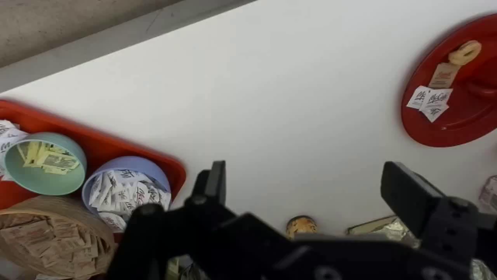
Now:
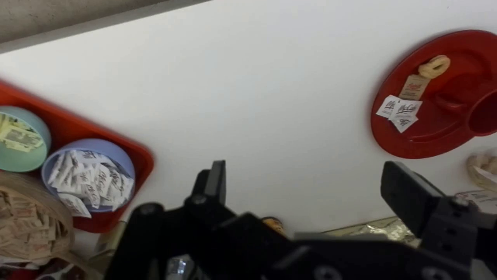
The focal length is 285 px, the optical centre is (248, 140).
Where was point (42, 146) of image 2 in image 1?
[78, 168]
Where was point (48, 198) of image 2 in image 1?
[89, 217]
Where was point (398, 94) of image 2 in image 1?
[428, 84]
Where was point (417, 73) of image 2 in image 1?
[447, 61]
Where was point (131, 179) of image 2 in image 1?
[168, 193]
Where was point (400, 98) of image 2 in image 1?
[430, 88]
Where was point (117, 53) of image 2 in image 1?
[145, 71]
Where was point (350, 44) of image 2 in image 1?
[377, 38]
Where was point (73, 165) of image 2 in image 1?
[112, 185]
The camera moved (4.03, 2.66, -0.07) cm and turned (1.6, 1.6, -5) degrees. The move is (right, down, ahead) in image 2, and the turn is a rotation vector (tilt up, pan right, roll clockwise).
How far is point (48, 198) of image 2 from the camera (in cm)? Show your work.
Same point in image 1: (89, 217)
Lens distortion: small
With the camera's turn undone = (89, 217) rotated by (-1.6, -1.6, 5) degrees = (71, 212)
Parallax in x = 71 − 48 = 23 px
Pixels from centre = 71 − 248 = -177 px
Depth = (focal length × move right − pixels from centre × move ahead) ÷ parallax = (285 × 4.03 − (-177) × (-0.07)) ÷ 23 = (1148.55 − 12.39) ÷ 23 = 1136.16 ÷ 23 = 49.4 cm
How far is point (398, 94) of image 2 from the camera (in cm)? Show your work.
Same point in image 1: (428, 84)
Lens distortion: small
With the camera's turn undone = (428, 84) rotated by (-1.6, -1.6, 5) degrees = (420, 108)
Parallax in x = 420 − 398 = 22 px
Pixels from centre = 420 − 248 = 172 px
Depth = (focal length × move right − pixels from centre × move ahead) ÷ parallax = (285 × 4.03 − 172 × (-0.07)) ÷ 22 = (1148.55 − (-12.04)) ÷ 22 = 1160.59 ÷ 22 = 52.8 cm
